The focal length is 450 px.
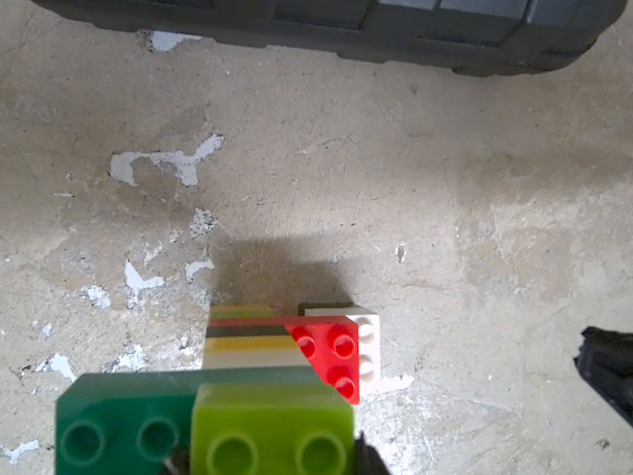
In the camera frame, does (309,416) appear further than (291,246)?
No

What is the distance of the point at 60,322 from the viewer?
0.719 ft

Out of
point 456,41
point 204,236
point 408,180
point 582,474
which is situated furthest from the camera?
point 582,474

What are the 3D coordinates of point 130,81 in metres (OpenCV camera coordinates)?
(-0.099, -0.077, 0.226)

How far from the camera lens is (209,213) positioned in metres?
0.235

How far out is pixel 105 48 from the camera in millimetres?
223

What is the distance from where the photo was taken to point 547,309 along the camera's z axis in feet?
0.915

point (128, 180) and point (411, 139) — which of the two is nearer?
point (128, 180)

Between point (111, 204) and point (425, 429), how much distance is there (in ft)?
0.676

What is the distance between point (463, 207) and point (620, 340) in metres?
0.134

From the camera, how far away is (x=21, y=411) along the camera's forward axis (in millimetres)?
216

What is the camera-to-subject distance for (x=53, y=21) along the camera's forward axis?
21.7cm

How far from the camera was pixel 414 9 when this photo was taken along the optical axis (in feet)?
0.615

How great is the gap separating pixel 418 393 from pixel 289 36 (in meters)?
0.191

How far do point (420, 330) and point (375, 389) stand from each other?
4.0cm

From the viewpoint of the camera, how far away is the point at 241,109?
238 millimetres

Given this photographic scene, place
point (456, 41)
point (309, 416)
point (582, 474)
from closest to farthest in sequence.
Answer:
1. point (309, 416)
2. point (456, 41)
3. point (582, 474)

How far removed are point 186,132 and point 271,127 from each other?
4.6 centimetres

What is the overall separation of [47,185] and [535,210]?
0.271 metres

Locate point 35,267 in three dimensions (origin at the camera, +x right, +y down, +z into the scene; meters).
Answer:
(-0.143, 0.014, 0.216)

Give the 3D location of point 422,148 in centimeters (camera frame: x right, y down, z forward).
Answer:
(5.9, -4.8, 26.1)

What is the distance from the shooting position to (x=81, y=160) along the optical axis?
0.724 ft

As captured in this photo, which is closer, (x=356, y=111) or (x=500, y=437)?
(x=356, y=111)
